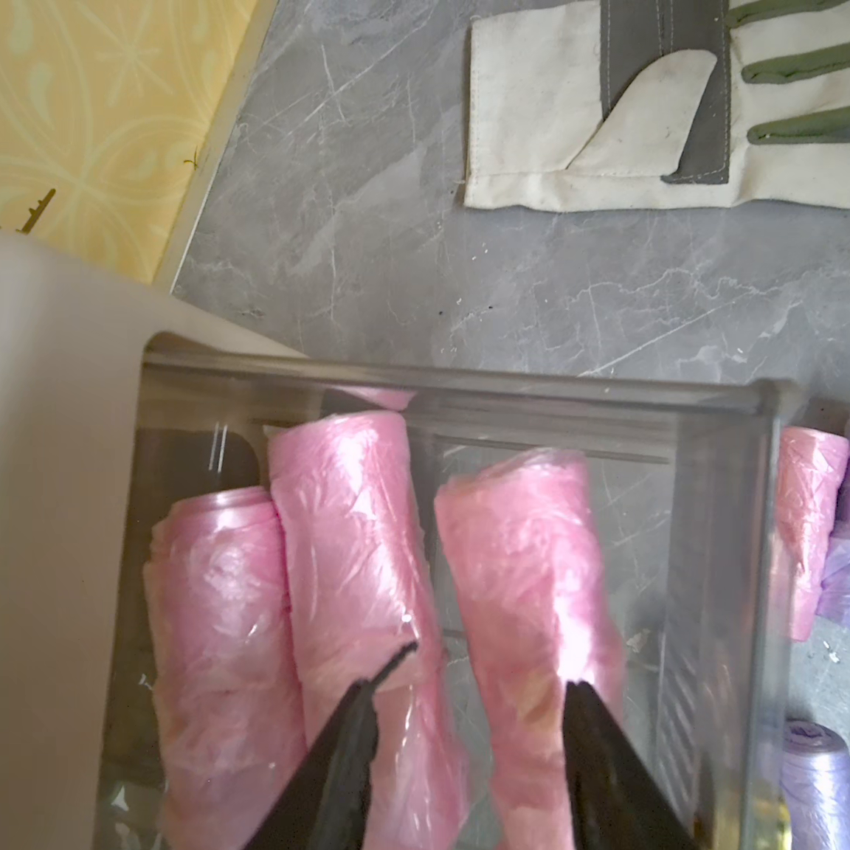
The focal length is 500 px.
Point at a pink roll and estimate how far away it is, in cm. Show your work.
Position in the image: (341, 484)
Edges: (297, 664), (440, 637)
Span in the image = sqrt((440 - 297)**2 + (664 - 637)**2) = 146 px
True span ~ 3.6 cm
Depth = focal length * true span / span in the image = 500 * 3.6 / 146 = 12.3 cm
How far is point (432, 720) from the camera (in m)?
0.12
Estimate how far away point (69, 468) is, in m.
0.09
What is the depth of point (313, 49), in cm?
37.5
